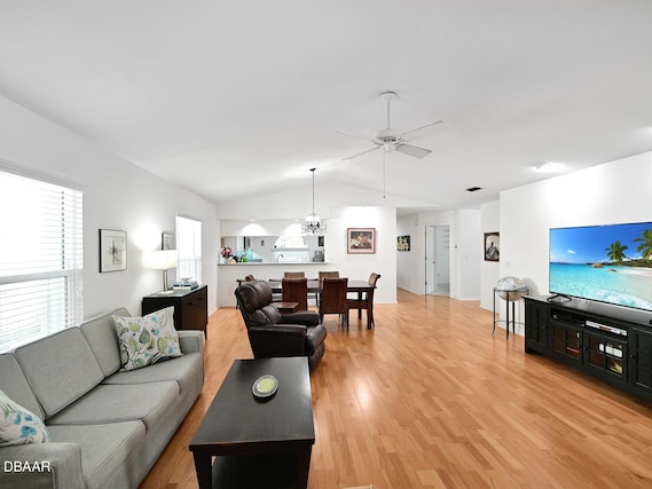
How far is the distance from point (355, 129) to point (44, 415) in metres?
3.71

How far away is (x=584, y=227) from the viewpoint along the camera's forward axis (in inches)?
166

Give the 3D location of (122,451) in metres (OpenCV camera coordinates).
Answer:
(-1.05, 1.07, 1.81)

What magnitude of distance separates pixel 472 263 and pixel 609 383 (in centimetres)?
584

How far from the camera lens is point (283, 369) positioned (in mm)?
2864

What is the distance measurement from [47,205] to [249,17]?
2.26 meters

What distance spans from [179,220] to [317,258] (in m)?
3.61

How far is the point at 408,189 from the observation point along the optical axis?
25.4 ft

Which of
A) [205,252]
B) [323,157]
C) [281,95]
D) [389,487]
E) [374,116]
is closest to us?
[389,487]

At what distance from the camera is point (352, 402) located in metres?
3.26

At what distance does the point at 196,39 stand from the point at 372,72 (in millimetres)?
1324

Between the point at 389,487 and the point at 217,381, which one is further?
the point at 217,381

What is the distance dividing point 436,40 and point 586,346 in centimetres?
350

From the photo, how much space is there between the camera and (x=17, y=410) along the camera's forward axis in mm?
1591

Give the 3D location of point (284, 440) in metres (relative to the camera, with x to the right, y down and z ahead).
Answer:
(-0.21, 1.01, 1.81)

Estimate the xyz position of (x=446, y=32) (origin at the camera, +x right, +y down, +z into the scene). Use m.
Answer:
(0.74, -1.30, 2.16)

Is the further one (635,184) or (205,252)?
(205,252)

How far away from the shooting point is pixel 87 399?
2336mm

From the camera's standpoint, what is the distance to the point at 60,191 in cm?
297

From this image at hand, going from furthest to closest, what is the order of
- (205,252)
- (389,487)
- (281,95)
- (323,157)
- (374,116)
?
(205,252) > (323,157) > (374,116) > (281,95) > (389,487)

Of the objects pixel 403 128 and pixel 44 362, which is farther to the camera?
pixel 403 128

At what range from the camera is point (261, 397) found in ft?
7.47

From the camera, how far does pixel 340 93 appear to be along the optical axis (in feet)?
9.99
